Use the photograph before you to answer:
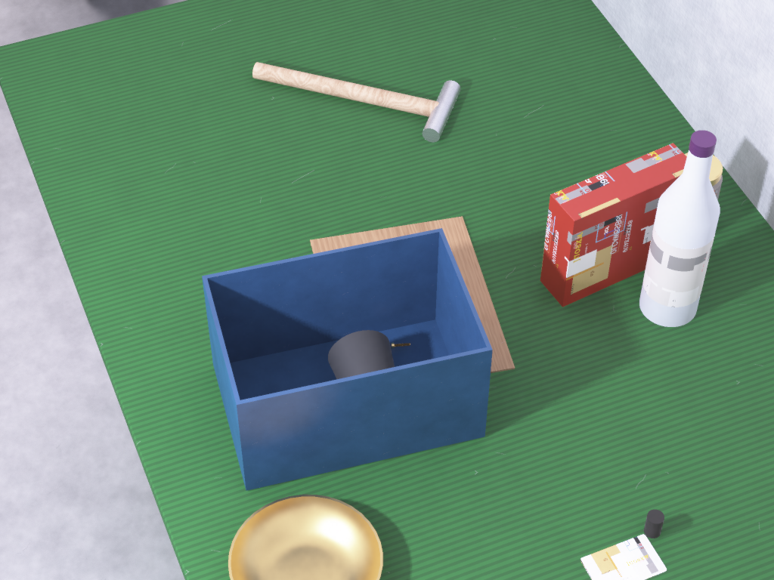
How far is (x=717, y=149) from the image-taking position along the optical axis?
2242 mm

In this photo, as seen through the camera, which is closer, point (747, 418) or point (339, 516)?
point (339, 516)

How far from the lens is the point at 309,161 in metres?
2.245

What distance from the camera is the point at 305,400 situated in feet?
5.799

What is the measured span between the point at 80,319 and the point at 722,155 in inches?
49.68

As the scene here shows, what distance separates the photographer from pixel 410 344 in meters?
2.013

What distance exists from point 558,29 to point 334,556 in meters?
1.014

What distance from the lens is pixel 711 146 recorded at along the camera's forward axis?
6.015ft

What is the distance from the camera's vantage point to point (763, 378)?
198.6cm

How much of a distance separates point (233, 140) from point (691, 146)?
2.387 feet

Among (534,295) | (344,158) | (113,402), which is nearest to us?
(534,295)

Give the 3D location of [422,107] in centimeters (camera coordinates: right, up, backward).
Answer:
(5.2, 26.8, -229.1)

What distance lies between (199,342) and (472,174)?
481mm

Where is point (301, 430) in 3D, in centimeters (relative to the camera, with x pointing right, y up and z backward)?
(-9.8, -16.2, -180.7)

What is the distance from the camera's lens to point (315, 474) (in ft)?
6.172

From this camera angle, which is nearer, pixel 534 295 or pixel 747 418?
pixel 747 418

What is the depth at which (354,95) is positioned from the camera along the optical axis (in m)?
2.313
